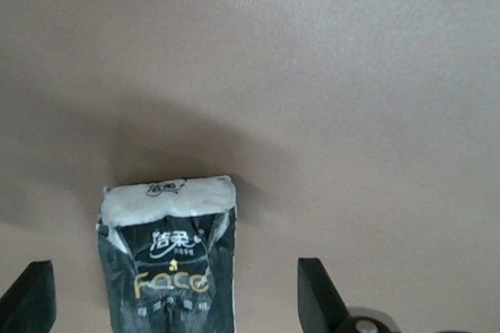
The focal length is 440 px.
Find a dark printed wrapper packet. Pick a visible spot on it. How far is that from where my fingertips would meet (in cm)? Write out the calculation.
Where the fingertips would meet: pixel (176, 269), depth ≈ 16.4 cm
Dark printed wrapper packet: pixel (165, 233), depth ≈ 16.1 cm
Forward = object depth − fingertip depth = 16.1 − 16.4 = -0.3 cm
Right of the fingertips ≈ -0.4 cm
Down from the fingertips ≈ -1.5 cm
Distance = √(forward² + right² + down²) = √((-0.3)² + (-0.4)² + (-1.5)²) = 1.6 cm
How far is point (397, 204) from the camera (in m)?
0.192
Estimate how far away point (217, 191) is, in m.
0.166
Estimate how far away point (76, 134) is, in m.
0.170
